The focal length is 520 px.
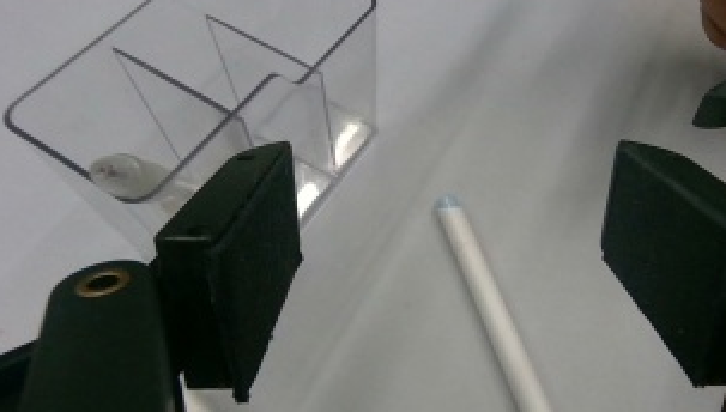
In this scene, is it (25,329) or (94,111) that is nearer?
(94,111)

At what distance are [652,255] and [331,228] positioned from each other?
190 mm

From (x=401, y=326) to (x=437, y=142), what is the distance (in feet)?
0.346

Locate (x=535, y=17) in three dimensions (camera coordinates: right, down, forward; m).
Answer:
(0.113, -0.124, 0.331)

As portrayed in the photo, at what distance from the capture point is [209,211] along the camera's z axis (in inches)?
3.17

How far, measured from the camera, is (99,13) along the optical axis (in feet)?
1.137

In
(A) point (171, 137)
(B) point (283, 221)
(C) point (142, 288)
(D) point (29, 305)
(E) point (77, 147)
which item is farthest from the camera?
(D) point (29, 305)

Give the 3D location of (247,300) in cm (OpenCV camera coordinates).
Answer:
(-1.7, 1.5, 8.2)

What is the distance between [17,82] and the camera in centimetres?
32.0

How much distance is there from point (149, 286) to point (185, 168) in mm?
94

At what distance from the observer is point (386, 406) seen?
22.2cm

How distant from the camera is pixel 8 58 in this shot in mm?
329

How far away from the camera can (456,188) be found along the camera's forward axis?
0.272 metres

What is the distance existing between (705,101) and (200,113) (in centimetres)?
17.7

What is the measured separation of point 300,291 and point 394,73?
0.144 metres

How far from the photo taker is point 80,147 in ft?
0.654

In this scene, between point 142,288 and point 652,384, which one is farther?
point 652,384

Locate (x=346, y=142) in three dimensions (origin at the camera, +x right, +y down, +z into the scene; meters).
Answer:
(-0.008, -0.032, 0.261)

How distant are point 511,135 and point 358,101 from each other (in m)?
0.094

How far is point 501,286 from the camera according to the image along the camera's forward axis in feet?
0.802

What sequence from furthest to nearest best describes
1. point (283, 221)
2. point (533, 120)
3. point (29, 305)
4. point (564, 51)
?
point (564, 51), point (533, 120), point (29, 305), point (283, 221)

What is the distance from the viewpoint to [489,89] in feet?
0.993

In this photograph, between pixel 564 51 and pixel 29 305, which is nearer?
pixel 29 305
